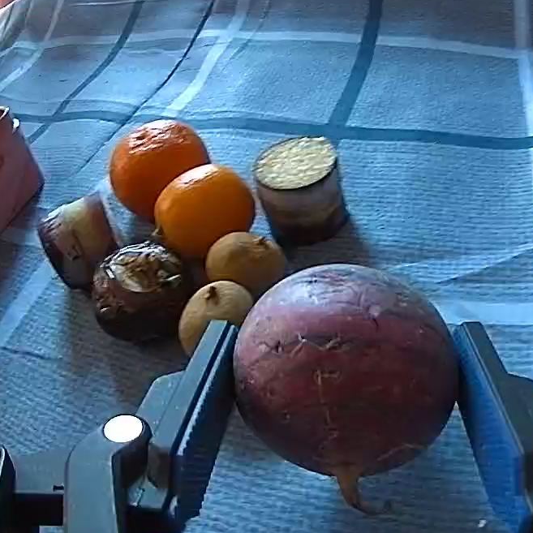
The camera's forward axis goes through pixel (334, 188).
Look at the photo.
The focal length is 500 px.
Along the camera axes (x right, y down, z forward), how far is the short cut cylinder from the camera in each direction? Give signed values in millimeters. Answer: (-15, -5, 184)
